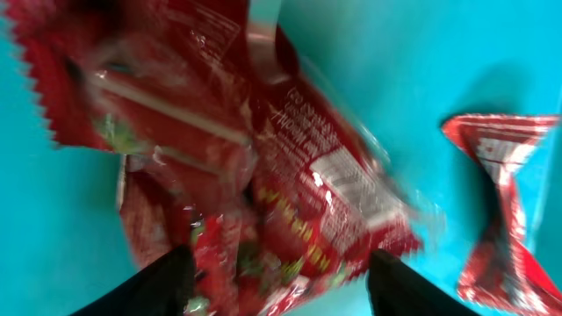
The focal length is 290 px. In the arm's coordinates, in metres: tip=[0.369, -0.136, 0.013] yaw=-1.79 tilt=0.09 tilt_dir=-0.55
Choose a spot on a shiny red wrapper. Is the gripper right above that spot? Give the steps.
Shiny red wrapper: pixel (506, 282)
Going straight down, the gripper lands at: (279, 259)
Offset right in the image ≈ 0.087 m
Offset up in the image ≈ -0.017 m
Image right, in the arm's axes = (cos(yaw), sin(yaw)) = (cos(-1.79), sin(-1.79)) = (-0.217, -0.976)
Image up, in the arm's axes = (-sin(yaw), cos(yaw)) = (0.976, -0.217)
Move = offset right · image right + offset up · image up = 0.087 · (-0.217, -0.976) + (-0.017) · (0.976, -0.217) = (-0.035, -0.081) m
Goal = tip + move = (0.369, -0.136) + (-0.035, -0.081) = (0.334, -0.217) m
Length of the move = √((-0.035)² + (-0.081)²) = 0.088 m
Lined up (within 0.02 m)? 0.088 ≥ 0.02, so no
